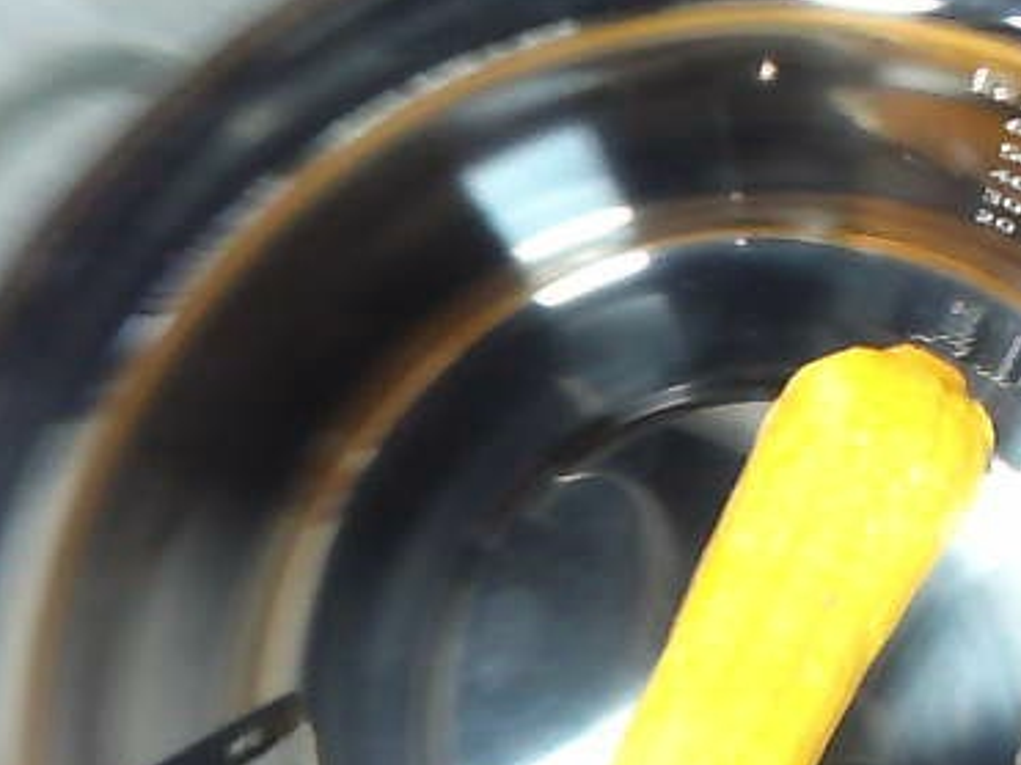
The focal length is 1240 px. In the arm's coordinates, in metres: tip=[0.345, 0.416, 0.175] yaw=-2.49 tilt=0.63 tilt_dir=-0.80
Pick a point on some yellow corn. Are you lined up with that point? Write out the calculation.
Yellow corn: pixel (763, 697)
Where the gripper would land, going straight down: (698, 752)
Gap right in the picture ≈ 0.011 m
Gap up in the picture ≈ 0.009 m
Picture right, in the arm's axes = (cos(yaw), sin(yaw)) = (cos(-2.49), sin(-2.49)) = (-0.795, -0.606)
Picture up, in the arm's axes = (-sin(yaw), cos(yaw)) = (0.606, -0.795)
Move = gap right * picture right + gap up * picture up = 0.011 * (-0.795, -0.606) + 0.009 * (0.606, -0.795) = (-0.003, -0.014) m
Target = tip + move = (0.345, 0.416) + (-0.003, -0.014) = (0.342, 0.402) m
Length of the move = sqrt((-0.003)^2 + (-0.014)^2) = 0.014 m
Lined up (within 0.02 m)? 0.014 < 0.02, so yes
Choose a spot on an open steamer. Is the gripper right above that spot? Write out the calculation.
Open steamer: pixel (100, 521)
Where the gripper would land, going straight down: (698, 752)
Gap right in the picture ≈ -0.089 m
Gap up in the picture ≈ 0.033 m
Picture right, in the arm's axes = (cos(yaw), sin(yaw)) = (cos(-2.49), sin(-2.49)) = (-0.795, -0.606)
Picture up, in the arm's axes = (-sin(yaw), cos(yaw)) = (0.606, -0.795)
Move = gap right * picture right + gap up * picture up = -0.089 * (-0.795, -0.606) + 0.033 * (0.606, -0.795) = (0.091, 0.028) m
Target = tip + move = (0.345, 0.416) + (0.091, 0.028) = (0.436, 0.444) m
Length of the move = sqrt(0.091^2 + 0.028^2) = 0.095 m
Lined up (within 0.02 m)? 0.095 >= 0.02, so no
